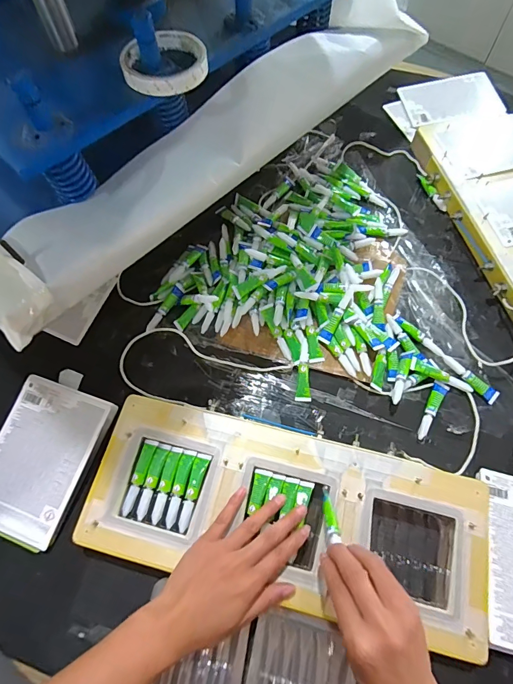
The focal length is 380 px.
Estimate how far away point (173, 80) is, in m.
0.40
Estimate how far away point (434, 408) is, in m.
0.48
